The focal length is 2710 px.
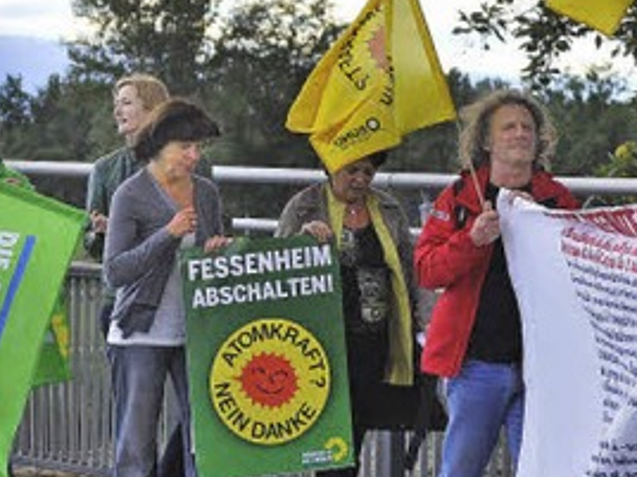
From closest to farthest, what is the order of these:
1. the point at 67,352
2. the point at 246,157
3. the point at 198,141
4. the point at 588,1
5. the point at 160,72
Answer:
the point at 588,1, the point at 198,141, the point at 67,352, the point at 246,157, the point at 160,72

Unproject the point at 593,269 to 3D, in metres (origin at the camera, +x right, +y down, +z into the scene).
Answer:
(0.85, 0.10, 8.40)

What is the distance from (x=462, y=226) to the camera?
889 centimetres

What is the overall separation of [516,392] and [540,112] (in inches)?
36.8

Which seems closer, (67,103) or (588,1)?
(588,1)

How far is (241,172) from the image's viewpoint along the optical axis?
1138cm

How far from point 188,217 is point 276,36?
6880 cm

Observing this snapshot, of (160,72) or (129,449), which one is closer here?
(129,449)

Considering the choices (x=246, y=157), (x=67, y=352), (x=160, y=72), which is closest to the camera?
(x=67, y=352)

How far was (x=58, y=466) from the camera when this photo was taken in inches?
488

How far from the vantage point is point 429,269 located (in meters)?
8.86

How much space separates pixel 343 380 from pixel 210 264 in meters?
0.64

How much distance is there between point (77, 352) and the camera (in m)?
12.2

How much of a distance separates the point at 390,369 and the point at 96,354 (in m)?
2.66

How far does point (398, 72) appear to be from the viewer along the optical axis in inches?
369

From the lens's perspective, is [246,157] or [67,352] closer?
[67,352]

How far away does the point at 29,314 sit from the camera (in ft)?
35.7

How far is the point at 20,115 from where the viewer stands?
72891mm

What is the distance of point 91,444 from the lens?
12225 mm

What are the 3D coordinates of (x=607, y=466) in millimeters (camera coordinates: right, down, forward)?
(866, 685, 8176)

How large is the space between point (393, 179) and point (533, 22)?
8.28 meters

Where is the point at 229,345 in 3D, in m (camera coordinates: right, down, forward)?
(-0.32, 0.38, 9.70)

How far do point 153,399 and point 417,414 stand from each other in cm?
97
